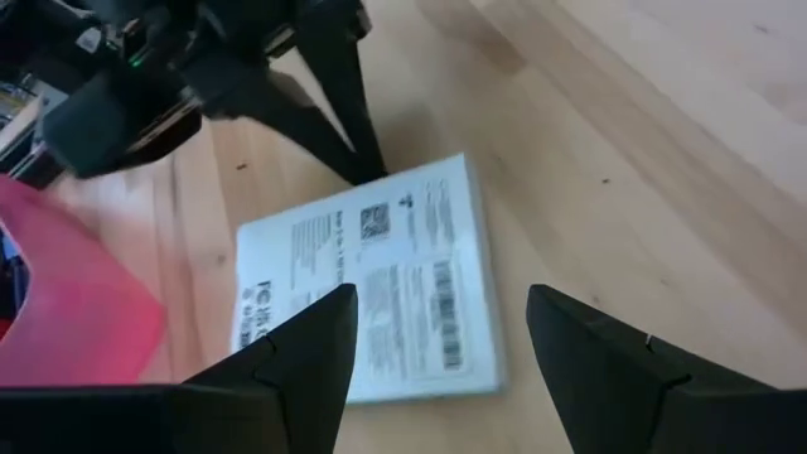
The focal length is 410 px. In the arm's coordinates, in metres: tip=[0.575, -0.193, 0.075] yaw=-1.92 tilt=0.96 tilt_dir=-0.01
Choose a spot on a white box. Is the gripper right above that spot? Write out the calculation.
White box: pixel (391, 237)
Where the gripper would land: (488, 340)
Gap right in the picture ≈ -0.035 m
Gap up in the picture ≈ 0.046 m
Picture right, in the arm's axes = (cos(yaw), sin(yaw)) = (cos(-1.92), sin(-1.92)) = (-0.342, -0.940)
Picture up, in the arm's axes = (-sin(yaw), cos(yaw)) = (0.940, -0.342)
Move = gap right × picture right + gap up × picture up = -0.035 × (-0.342, -0.940) + 0.046 × (0.940, -0.342) = (0.055, 0.017) m
Goal = tip + move = (0.575, -0.193) + (0.055, 0.017) = (0.630, -0.176) m
Length of the move = √(0.055² + 0.017²) = 0.058 m
Lined up (within 0.02 m)? 0.058 ≥ 0.02, so no
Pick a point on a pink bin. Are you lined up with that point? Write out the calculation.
Pink bin: pixel (82, 338)
Where the gripper would land: (488, 340)
Gap right in the picture ≈ -0.189 m
Gap up in the picture ≈ 0.016 m
Picture right, in the arm's axes = (cos(yaw), sin(yaw)) = (cos(-1.92), sin(-1.92)) = (-0.342, -0.940)
Picture up, in the arm's axes = (-sin(yaw), cos(yaw)) = (0.940, -0.342)
Move = gap right × picture right + gap up × picture up = -0.189 × (-0.342, -0.940) + 0.016 × (0.940, -0.342) = (0.080, 0.172) m
Goal = tip + move = (0.575, -0.193) + (0.080, 0.172) = (0.655, -0.021) m
Length of the move = √(0.080² + 0.172²) = 0.190 m
Lined up (within 0.02 m)? 0.190 ≥ 0.02, so no
